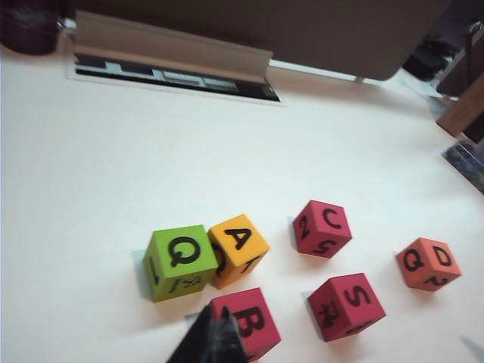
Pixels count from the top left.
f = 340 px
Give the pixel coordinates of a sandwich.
No sandwich in this image.
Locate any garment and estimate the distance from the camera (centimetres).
Not visible.
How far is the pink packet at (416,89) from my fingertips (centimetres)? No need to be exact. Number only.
Pink packet not visible.
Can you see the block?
Yep.
